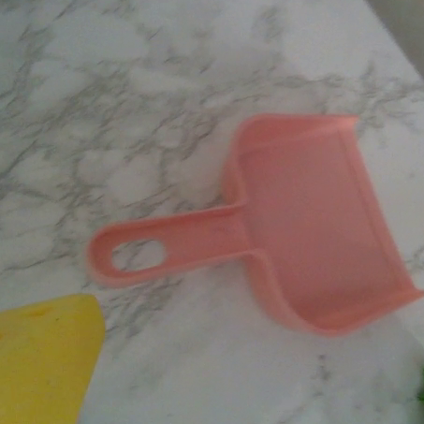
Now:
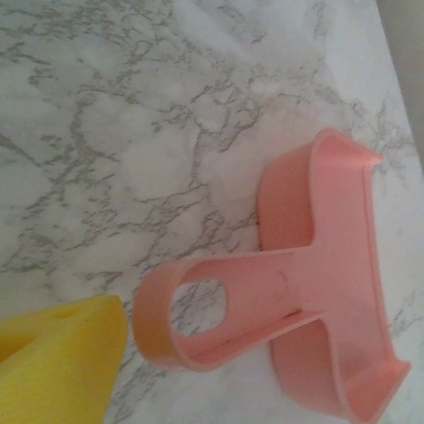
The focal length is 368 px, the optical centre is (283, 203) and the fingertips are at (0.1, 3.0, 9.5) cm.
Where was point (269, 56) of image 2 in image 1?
[218, 76]
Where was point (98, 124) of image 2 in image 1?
[88, 169]
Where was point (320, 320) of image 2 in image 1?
[252, 255]
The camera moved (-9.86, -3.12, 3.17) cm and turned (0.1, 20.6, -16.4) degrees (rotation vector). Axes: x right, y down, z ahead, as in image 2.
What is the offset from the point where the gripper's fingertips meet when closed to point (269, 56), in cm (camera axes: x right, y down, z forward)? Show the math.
Same point in image 1: (218, 76)
Lens distortion: small
With the camera's turn undone = (218, 76) rotated by (-0.1, -20.6, 16.4) degrees = (114, 26)
Disparity in x = 114 − 269 = -155 px
Pixels from centre = 114 − 283 = -169 px
Depth = (focal length × move right − pixels from centre × move ahead) ÷ disparity = (368 × (-9.86) − (-169) × 3.17) ÷ (-155) = (-3628.48 − (-535.73)) ÷ (-155) = -3092.75 ÷ (-155) = 20.0 cm
Right of the camera = (x − centre x) × depth ÷ focal length = (269 − 283) × 20.0 ÷ 368 = -0.8 cm
Down from the camera = (y − centre y) × depth ÷ focal length = (56 − 203) × 20.0 ÷ 368 = -8.0 cm
Offset = (right, down, depth) − fingertips = (-0.8, -8.0, 20.0) − (0.1, 3.0, 9.5) = (-0.9, -11.0, 10.5) cm
Would the fingertips close on that exact spot? no
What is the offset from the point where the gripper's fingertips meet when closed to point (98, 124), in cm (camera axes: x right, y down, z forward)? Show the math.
Same point in image 1: (88, 169)
Lens distortion: small
With the camera's turn undone = (88, 169) rotated by (-0.1, -20.6, 16.4) degrees = (-104, 65)
Disparity in x = -104 − 98 = -202 px
Pixels from centre = -104 − 283 = -387 px
Depth = (focal length × move right − pixels from centre × move ahead) ÷ disparity = (368 × (-9.86) − (-387) × 3.17) ÷ (-202) = (-3628.48 − (-1226.79)) ÷ (-202) = -2401.69 ÷ (-202) = 11.9 cm
Right of the camera = (x − centre x) × depth ÷ focal length = (98 − 283) × 11.9 ÷ 368 = -6.0 cm
Down from the camera = (y − centre y) × depth ÷ focal length = (124 − 203) × 11.9 ÷ 368 = -2.6 cm
Offset = (right, down, depth) − fingertips = (-6.0, -2.6, 11.9) − (0.1, 3.0, 9.5) = (-6.1, -5.6, 2.4) cm
Would the fingertips close on that exact spot? no
